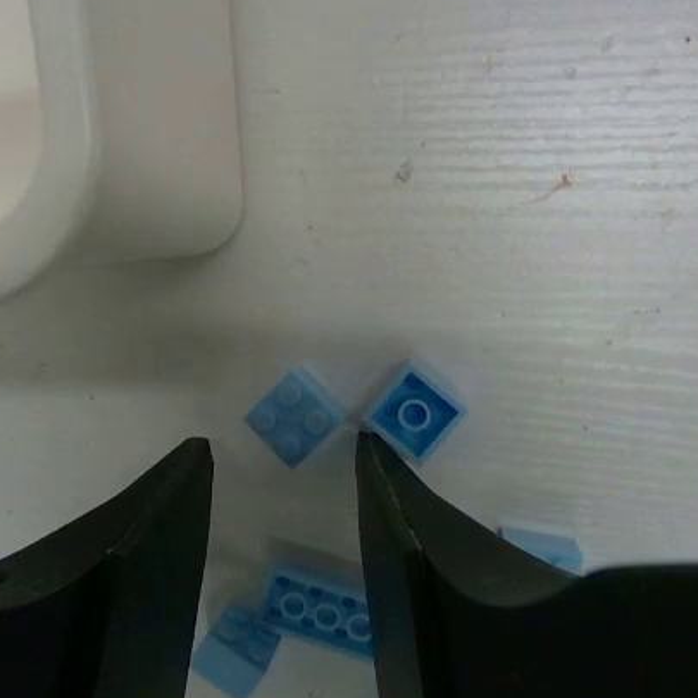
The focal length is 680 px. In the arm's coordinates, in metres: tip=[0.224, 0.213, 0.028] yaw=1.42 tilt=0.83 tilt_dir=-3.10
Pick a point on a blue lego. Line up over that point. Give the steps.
Blue lego: at (297, 414)
Going straight down, the gripper lands at: (289, 446)
Error right in the image ≈ 0.002 m
Error up in the image ≈ 0.007 m
Image right, in the arm's axes = (cos(yaw), sin(yaw)) = (cos(1.42), sin(1.42)) = (0.150, 0.989)
Image up, in the arm's axes = (-sin(yaw), cos(yaw)) = (-0.989, 0.150)
Move = error right · image right + error up · image up = 0.002 · (0.150, 0.989) + 0.007 · (-0.989, 0.150) = (-0.007, 0.003) m
Target = tip + move = (0.224, 0.213) + (-0.007, 0.003) = (0.217, 0.216) m
Distance to move = √((-0.007)² + 0.003²) = 0.008 m
Lined up to begin with (within 0.02 m)? 0.008 < 0.02, so yes
